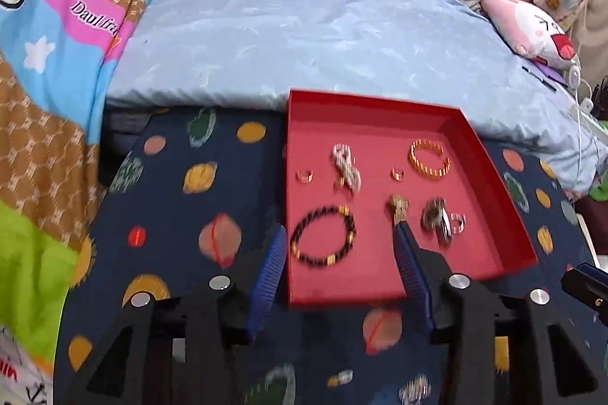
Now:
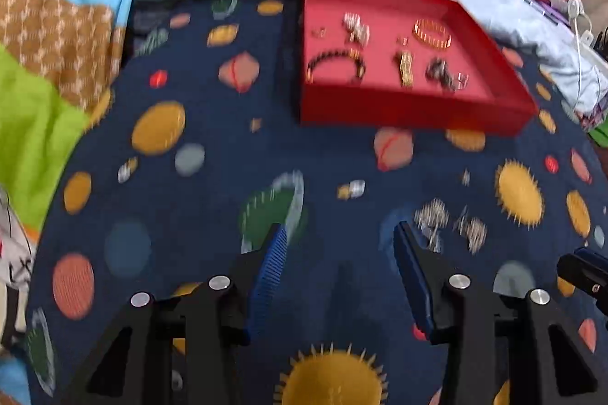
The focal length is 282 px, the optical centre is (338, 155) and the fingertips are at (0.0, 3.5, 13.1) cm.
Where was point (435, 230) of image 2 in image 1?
[417, 402]
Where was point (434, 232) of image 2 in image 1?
out of view
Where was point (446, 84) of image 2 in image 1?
[442, 234]
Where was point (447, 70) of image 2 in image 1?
[444, 218]
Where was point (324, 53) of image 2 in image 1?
[310, 213]
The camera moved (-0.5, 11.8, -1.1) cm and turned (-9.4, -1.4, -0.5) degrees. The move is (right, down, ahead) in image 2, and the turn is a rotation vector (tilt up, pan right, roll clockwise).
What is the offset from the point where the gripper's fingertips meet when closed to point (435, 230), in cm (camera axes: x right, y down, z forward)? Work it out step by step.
Match in image 1: (417, 402)
Lens distortion: too large to triangulate
Depth by eye ≈ 19.9 cm
Right of the camera ≈ 7.4 cm
Down from the camera ≈ 5.7 cm
From the fingertips = (right, down, depth) - fingertips = (7.4, 5.7, 19.9) - (0.0, 3.5, 13.1) = (7.4, 2.2, 6.8) cm
Would closing now pinch that exact spot? no
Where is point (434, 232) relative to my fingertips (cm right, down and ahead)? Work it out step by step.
Match in image 1: out of view, so can't triangulate
Depth by eye ≈ 19.7 cm
Right of the camera ≈ 7.2 cm
Down from the camera ≈ 5.8 cm
From the fingertips = (right, down, depth) - fingertips = (7.2, 5.8, 19.7) - (0.0, 3.5, 13.1) = (7.2, 2.3, 6.6) cm
Would closing now pinch that exact spot? no
